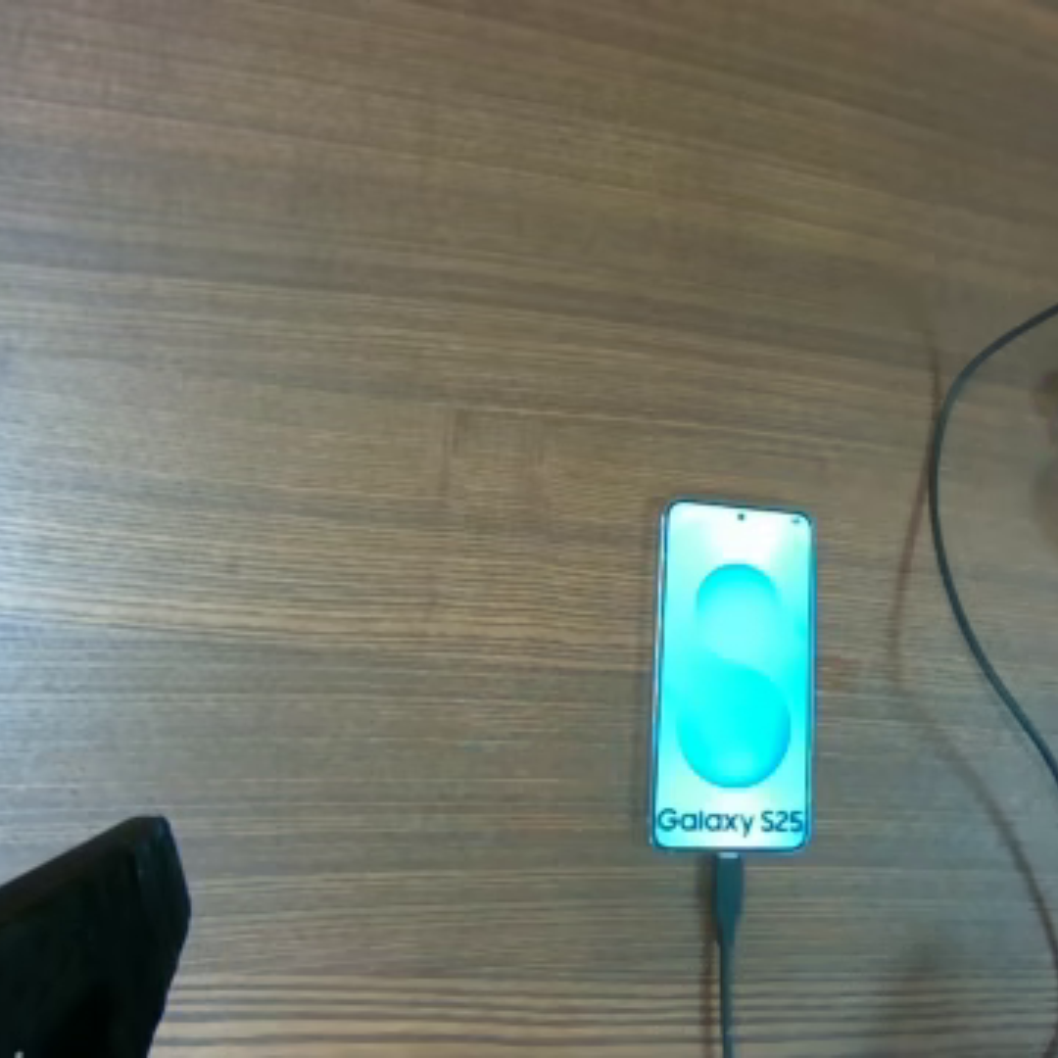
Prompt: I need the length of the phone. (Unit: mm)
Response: 145

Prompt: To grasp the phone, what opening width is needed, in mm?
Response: 70

